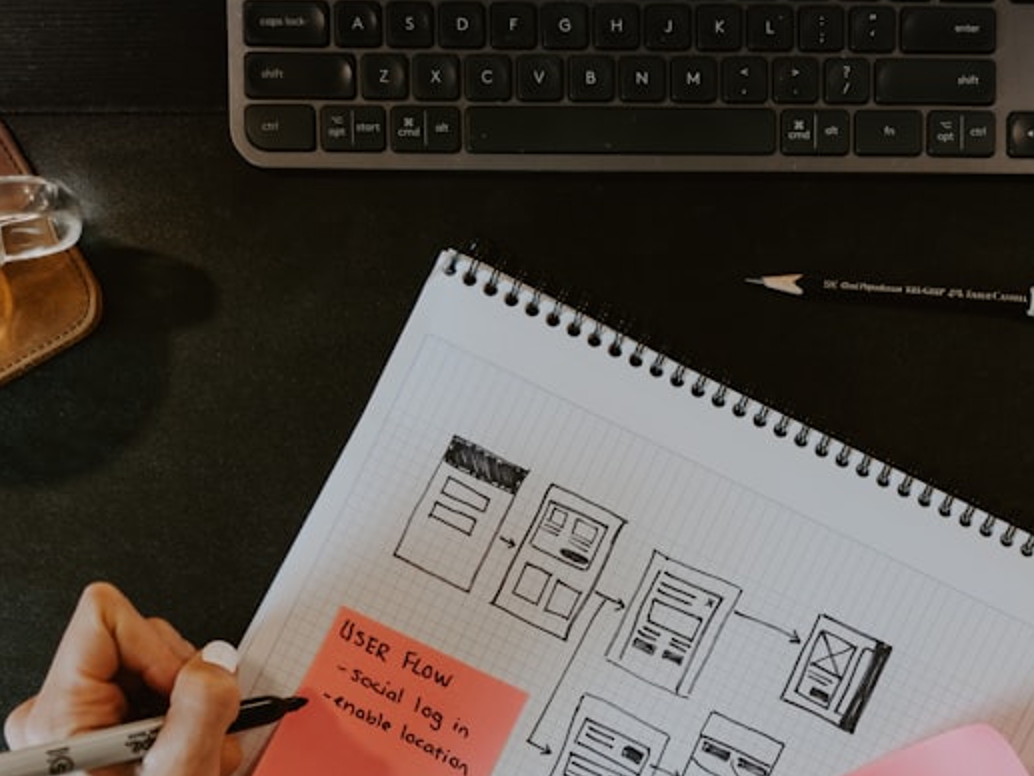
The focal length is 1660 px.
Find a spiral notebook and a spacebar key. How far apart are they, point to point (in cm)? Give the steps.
Spiral notebook: pixel (655, 685), depth: about 62.1 cm
Spacebar key: pixel (623, 131), depth: about 61.0 cm
Offset across the image: about 20.6 cm
Depth offset = 62.1 - 61.0 = 1.1 cm
Straight-line distance = sqrt(offset across the image^2 + depth offset^2) = sqrt(20.6^2 + 1.1^2) = 20.6 cm
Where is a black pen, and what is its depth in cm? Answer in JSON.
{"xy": [89, 753], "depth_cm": 55.7}
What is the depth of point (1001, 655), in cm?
62.8
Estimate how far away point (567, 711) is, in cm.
62.0
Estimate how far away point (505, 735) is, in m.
0.618
